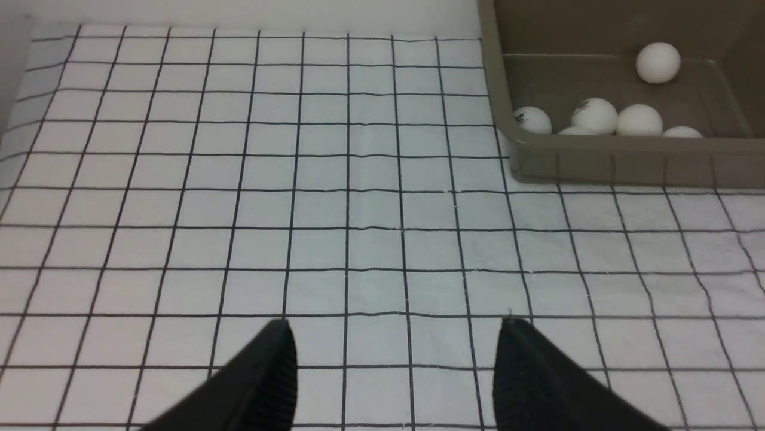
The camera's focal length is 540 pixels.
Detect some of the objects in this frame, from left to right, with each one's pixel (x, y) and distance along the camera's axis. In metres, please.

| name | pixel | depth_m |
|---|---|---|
| white ball | [532, 120] | 0.502 |
| brown box | [551, 55] | 0.575 |
| white ball | [599, 115] | 0.493 |
| white ball | [635, 120] | 0.484 |
| white ball | [660, 62] | 0.531 |
| white ball | [681, 131] | 0.478 |

